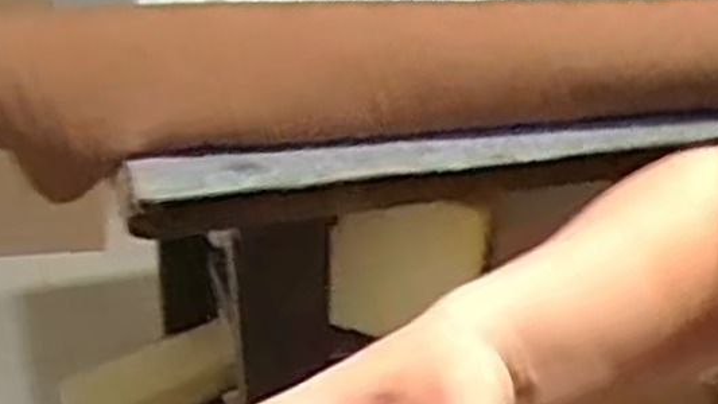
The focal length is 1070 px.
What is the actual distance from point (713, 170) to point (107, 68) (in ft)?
2.039

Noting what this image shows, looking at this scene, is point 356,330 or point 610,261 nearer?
point 610,261

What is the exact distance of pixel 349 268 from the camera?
1205mm

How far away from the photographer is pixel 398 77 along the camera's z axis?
102.3cm

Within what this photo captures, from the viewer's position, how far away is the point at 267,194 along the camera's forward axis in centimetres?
92.1

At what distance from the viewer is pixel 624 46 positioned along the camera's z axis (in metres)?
1.067

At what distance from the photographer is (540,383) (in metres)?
0.358

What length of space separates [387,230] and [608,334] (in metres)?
0.786

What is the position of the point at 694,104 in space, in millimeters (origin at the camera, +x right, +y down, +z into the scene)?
(348, -102, 1092)

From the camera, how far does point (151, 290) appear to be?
222.4 centimetres

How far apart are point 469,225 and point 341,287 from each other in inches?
6.39

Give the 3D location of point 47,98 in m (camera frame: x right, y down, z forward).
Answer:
(-0.273, -0.091, 0.976)

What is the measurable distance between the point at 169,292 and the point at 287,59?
2.560 feet

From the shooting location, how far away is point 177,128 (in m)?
1.056

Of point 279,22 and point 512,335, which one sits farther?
point 279,22

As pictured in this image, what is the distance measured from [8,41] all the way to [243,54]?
0.645 feet

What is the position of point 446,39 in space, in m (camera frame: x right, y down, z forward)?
(0.082, -0.152, 1.001)

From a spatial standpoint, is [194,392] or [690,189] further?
[194,392]

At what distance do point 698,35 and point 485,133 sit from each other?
0.271 m

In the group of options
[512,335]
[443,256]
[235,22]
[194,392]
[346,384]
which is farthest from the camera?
[194,392]

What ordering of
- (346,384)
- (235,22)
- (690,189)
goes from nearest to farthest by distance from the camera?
(346,384), (690,189), (235,22)

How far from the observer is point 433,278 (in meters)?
1.275

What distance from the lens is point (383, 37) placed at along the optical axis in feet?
3.253
